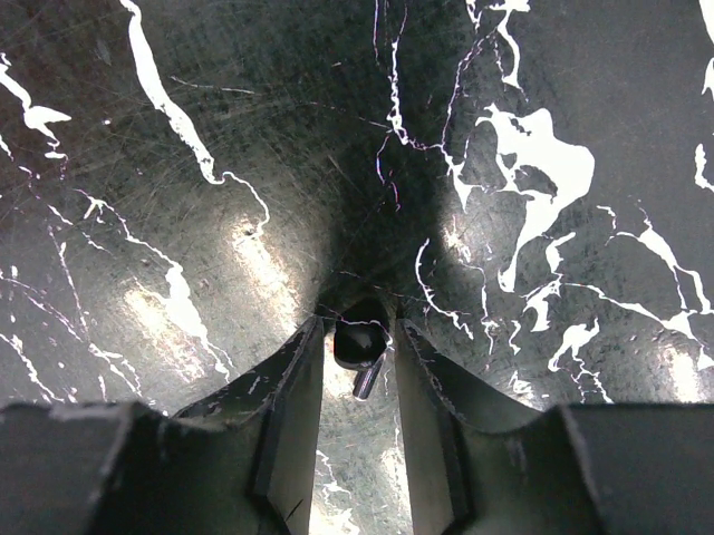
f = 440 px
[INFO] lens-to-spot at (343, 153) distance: 0.129 m
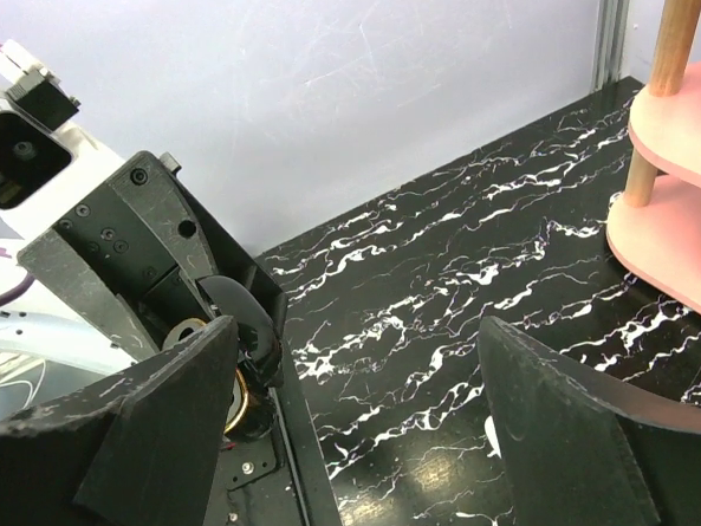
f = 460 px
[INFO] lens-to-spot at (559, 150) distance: 0.725 m
